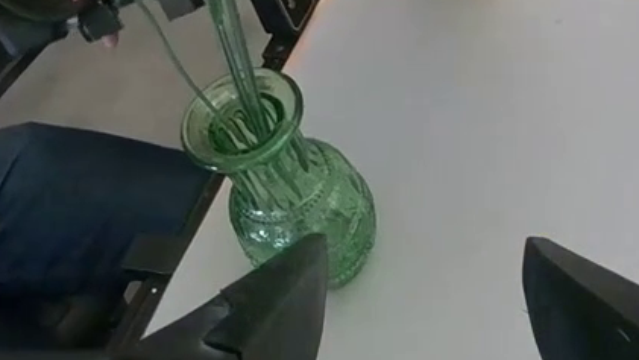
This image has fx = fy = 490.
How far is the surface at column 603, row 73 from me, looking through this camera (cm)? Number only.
31.6
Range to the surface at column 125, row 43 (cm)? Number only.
197.3
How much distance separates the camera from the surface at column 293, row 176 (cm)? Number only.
21.7
